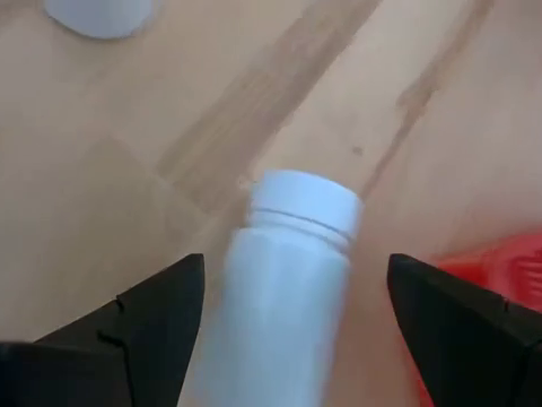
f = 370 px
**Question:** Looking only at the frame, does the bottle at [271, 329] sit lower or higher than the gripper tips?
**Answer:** lower

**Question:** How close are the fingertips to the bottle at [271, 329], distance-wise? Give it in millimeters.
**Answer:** 19 millimeters

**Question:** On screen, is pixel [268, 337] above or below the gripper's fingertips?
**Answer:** below

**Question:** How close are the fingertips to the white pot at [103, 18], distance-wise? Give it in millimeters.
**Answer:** 112 millimeters

